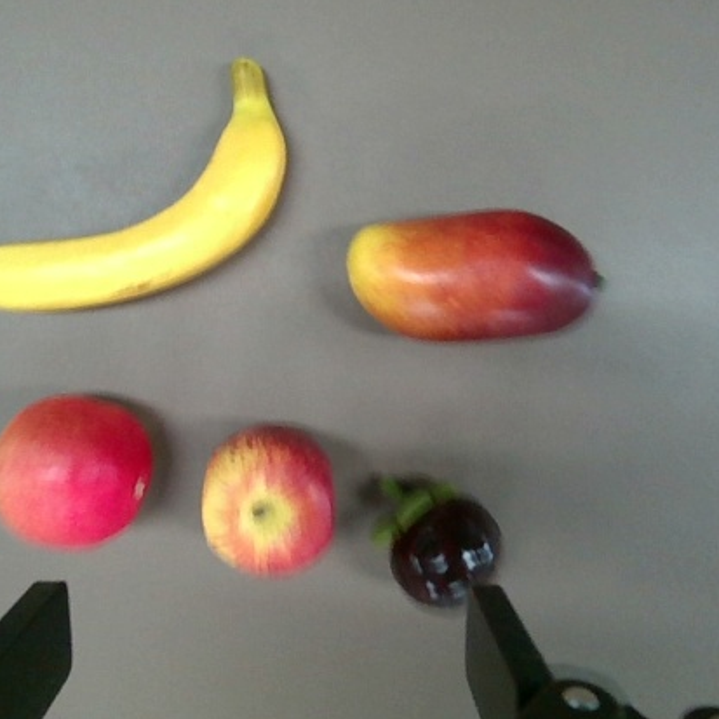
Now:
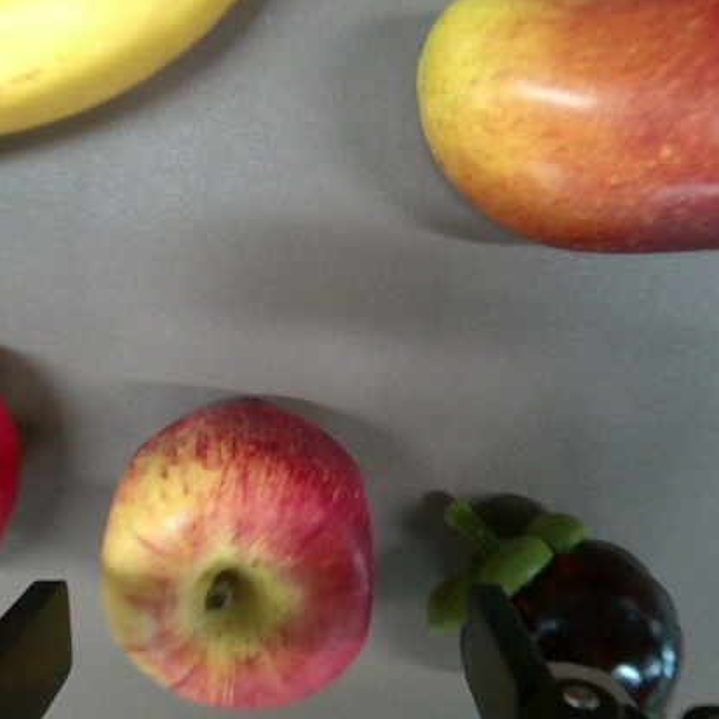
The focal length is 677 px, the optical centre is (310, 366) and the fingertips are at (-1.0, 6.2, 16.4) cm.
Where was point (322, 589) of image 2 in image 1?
[307, 508]
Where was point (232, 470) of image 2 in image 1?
[263, 451]
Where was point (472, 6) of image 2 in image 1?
[365, 235]
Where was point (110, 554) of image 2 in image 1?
[207, 490]
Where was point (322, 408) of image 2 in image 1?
[310, 427]
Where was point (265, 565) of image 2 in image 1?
[280, 495]
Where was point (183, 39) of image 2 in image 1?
[235, 248]
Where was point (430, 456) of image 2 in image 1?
[370, 453]
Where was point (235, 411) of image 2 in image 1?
[264, 427]
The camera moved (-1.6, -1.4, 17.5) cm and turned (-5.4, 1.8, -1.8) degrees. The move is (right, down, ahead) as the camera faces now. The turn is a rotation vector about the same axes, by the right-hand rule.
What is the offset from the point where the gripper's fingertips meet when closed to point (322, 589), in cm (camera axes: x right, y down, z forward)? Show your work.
Match in image 1: (307, 508)
Lens distortion: small
Without the rotation = (307, 508) rotated by (5.4, -1.8, 1.8) degrees = (283, 442)
Shift in y = 442 - 589 = -147 px
Pixels from centre = 442 - 366 = 76 px
Depth = (focal length · move down - pixels from centre · move ahead) / shift = (677 · (-1.4) - 76 · 17.5) / (-147) = (-947.8 - 1330) / (-147) = -2277.8 / (-147) = 15.5 cm
Right of the camera = (x - centre x) · depth / focal length = (322 - 310) · 15.5 / 677 = 0.3 cm
Down from the camera = (y - centre y) · depth / focal length = (589 - 366) · 15.5 / 677 = 5.1 cm
Offset = (right, down, depth) - fingertips = (0.3, 5.1, 15.5) - (-1.0, 6.2, 16.4) = (1.3, -1.1, -0.9) cm
If I closed now, would that point be between the fingertips? maybe
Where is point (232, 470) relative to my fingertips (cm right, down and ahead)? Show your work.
Match in image 1: (263, 451)
Lens distortion: small
Without the rotation = (263, 451) rotated by (5.4, -1.8, 1.8) degrees = (240, 385)
Shift in y = 385 - 470 = -85 px
Pixels from centre = 385 - 366 = 19 px
Depth = (focal length · move down - pixels from centre · move ahead) / shift = (677 · (-1.4) - 19 · 17.5) / (-85) = (-947.8 - 332.5) / (-85) = -1280.3 / (-85) = 15.1 cm
Right of the camera = (x - centre x) · depth / focal length = (232 - 310) · 15.1 / 677 = -1.7 cm
Down from the camera = (y - centre y) · depth / focal length = (470 - 366) · 15.1 / 677 = 2.3 cm
Offset = (right, down, depth) - fingertips = (-1.7, 2.3, 15.1) - (-1.0, 6.2, 16.4) = (-0.7, -3.9, -1.3) cm
If I closed now, would that point be between the fingertips? no
